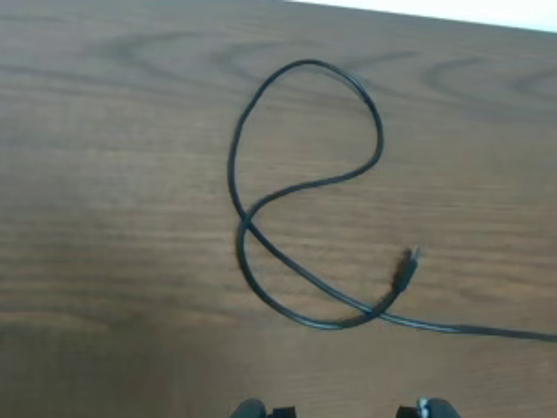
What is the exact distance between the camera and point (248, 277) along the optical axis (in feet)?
1.337

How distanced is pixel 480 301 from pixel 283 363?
16.2cm

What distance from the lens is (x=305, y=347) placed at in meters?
0.385

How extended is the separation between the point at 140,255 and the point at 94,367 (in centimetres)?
8.1

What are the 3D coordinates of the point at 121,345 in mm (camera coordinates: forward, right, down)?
(366, -92, 82)

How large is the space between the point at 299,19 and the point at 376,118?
0.475 ft

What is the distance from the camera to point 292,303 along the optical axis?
1.323 ft

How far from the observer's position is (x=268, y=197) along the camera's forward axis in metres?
0.455

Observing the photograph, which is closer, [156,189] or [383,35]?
[156,189]

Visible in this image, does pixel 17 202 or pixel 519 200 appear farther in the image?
pixel 519 200

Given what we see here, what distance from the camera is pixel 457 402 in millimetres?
379

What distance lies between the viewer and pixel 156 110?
48.8 cm

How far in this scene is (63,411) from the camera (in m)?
0.337

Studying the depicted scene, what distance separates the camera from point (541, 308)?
438mm

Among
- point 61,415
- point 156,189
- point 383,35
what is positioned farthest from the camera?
point 383,35

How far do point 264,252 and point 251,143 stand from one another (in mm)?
103

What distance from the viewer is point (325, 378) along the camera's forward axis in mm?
375

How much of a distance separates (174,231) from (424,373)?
0.195 meters

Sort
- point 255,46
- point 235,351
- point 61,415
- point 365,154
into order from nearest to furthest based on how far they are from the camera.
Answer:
point 61,415 → point 235,351 → point 365,154 → point 255,46

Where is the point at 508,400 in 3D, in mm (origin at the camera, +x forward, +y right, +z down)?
(386, 156, 130)

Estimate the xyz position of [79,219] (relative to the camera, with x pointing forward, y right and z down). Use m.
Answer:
(0.415, -0.131, 0.007)

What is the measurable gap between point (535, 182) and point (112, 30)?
400 millimetres

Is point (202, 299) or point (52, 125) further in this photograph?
point (52, 125)
